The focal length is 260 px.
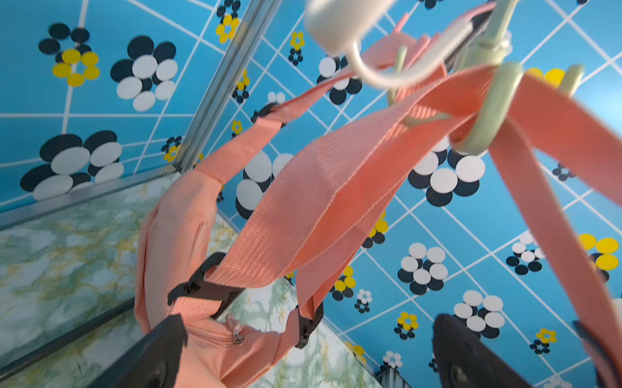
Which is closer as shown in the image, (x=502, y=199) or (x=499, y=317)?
(x=502, y=199)

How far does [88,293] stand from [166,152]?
335 mm

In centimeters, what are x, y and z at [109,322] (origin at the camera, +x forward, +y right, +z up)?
(37.6, -29.4, -17.4)

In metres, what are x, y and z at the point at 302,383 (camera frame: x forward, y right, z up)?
(0.509, -0.017, -0.337)

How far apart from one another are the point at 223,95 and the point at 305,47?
0.22m

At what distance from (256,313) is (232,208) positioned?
0.27 meters

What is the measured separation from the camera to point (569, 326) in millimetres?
522

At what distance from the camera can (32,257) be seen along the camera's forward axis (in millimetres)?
362

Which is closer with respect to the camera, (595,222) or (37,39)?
(37,39)

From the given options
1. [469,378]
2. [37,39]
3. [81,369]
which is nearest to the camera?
[469,378]

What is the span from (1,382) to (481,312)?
0.76 m

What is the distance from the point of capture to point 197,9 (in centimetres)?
41.0

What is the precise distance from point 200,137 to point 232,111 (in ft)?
0.34

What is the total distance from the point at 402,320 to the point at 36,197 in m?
0.76

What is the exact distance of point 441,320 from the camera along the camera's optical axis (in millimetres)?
88

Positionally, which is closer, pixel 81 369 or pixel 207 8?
pixel 81 369

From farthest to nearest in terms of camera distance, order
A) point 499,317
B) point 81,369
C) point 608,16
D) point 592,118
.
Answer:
1. point 499,317
2. point 608,16
3. point 81,369
4. point 592,118

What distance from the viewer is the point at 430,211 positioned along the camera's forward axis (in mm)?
542

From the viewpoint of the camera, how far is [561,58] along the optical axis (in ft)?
1.32

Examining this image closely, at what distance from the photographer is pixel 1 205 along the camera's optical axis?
0.38m

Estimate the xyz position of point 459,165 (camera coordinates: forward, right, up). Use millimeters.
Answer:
(499, 281, 52)

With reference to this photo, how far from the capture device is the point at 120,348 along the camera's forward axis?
1.207 feet

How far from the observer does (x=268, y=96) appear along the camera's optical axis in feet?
1.89
